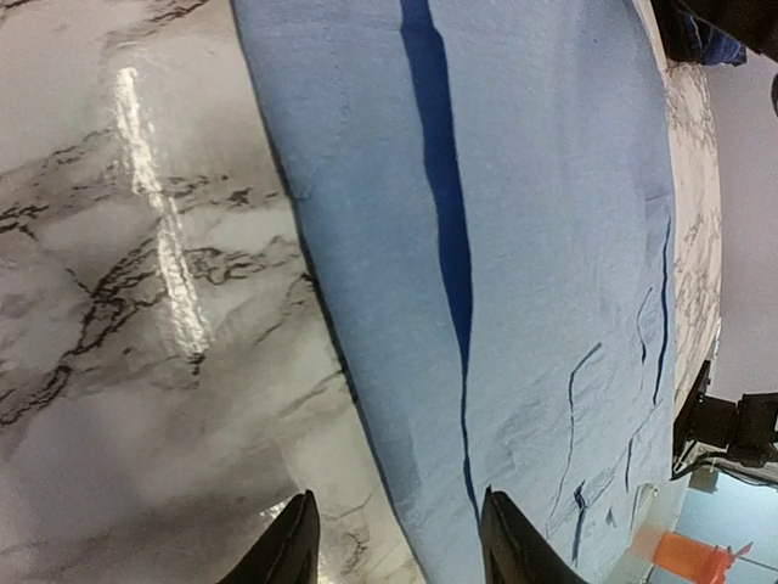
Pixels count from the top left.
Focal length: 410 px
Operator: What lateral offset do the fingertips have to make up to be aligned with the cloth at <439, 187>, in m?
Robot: 0.011 m right
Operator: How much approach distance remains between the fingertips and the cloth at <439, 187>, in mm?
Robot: 55 mm
